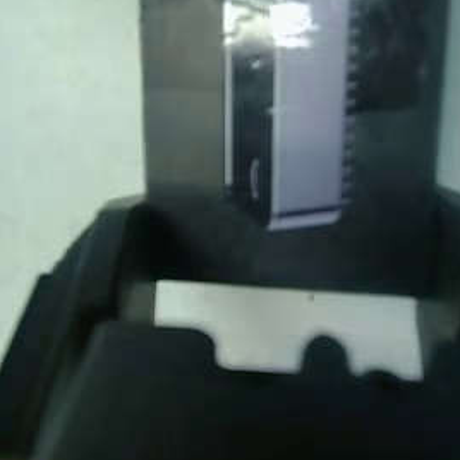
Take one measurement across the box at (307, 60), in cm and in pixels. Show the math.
Physical size: about 5.7 cm
Edge pixels: (143, 60), (443, 60)
Apparent size = 443 - 143 = 300 px
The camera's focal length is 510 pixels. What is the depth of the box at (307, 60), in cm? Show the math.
Distance = focal length * physical size / apparent size = 510 * 5.7 / 300 = 9.7 cm
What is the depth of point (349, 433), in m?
0.05
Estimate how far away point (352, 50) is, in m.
0.09
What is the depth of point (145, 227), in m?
0.10
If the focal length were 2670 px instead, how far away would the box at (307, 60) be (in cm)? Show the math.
Distance = focal length * physical size / apparent size = 2670 * 5.7 / 300 = 50.7 cm
